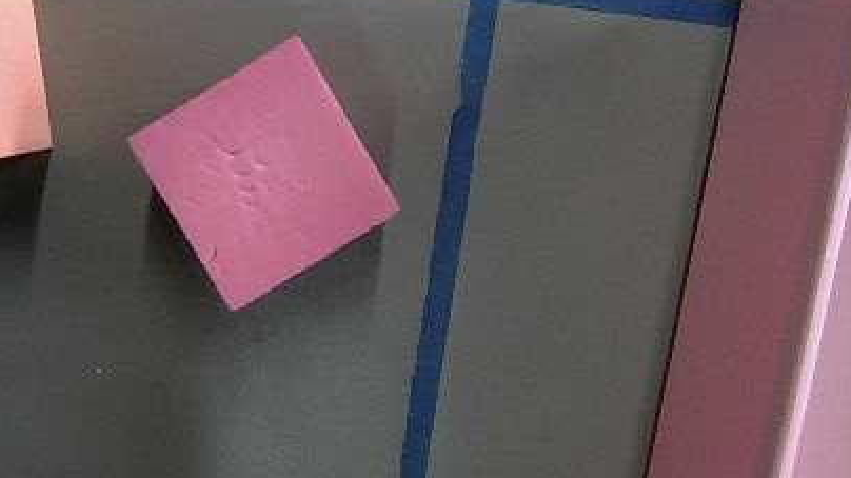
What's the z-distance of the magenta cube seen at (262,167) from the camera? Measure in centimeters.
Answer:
29.0 centimeters
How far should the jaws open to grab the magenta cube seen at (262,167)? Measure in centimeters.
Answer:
5.9 centimeters
